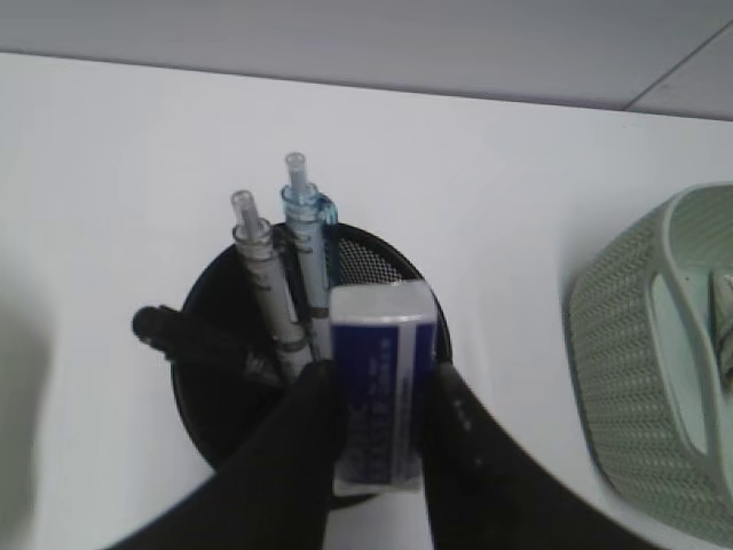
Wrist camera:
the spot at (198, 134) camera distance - 284 millimetres
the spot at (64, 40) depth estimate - 271 millimetres
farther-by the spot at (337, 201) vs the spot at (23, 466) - 72 millimetres
